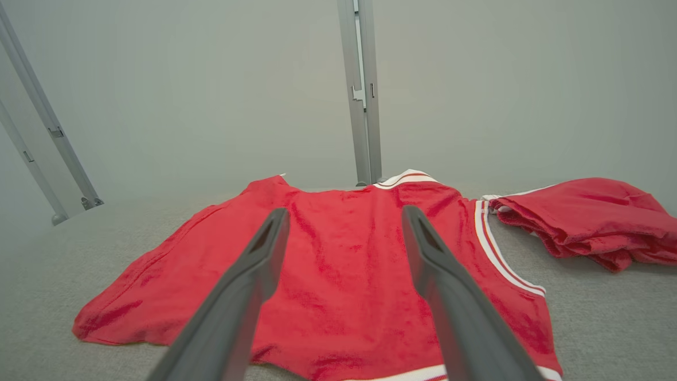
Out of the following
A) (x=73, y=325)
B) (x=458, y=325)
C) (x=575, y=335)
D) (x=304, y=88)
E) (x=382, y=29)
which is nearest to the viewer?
(x=458, y=325)

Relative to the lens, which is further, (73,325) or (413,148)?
(413,148)

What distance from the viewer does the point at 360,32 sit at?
66.8 centimetres

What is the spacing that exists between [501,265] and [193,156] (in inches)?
34.24

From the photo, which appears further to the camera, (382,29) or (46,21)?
(46,21)

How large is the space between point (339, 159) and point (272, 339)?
62.1cm

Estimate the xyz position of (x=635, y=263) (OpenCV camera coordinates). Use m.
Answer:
(0.291, 0.071, 0.265)

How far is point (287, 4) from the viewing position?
2.158 ft

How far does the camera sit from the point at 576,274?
262 millimetres

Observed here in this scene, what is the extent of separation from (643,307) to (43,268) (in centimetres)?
69.9

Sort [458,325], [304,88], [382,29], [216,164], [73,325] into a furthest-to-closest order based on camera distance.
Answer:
[216,164] → [304,88] → [382,29] → [73,325] → [458,325]

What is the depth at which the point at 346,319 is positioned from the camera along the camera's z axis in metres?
0.239

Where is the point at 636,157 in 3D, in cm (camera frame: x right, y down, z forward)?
(74.1, -8.2, 67.9)

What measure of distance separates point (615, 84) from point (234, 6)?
2.980 feet

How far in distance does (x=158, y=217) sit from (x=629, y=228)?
61.2 cm

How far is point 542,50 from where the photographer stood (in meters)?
0.622

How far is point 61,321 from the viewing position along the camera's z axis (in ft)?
0.940

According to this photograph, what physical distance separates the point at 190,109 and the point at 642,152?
1194mm

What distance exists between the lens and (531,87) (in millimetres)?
657

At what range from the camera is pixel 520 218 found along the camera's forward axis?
0.316 m

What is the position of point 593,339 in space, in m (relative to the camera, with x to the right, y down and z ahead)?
(0.194, 0.114, 0.206)

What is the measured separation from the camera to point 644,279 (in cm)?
24.8

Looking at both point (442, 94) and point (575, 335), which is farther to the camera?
point (442, 94)
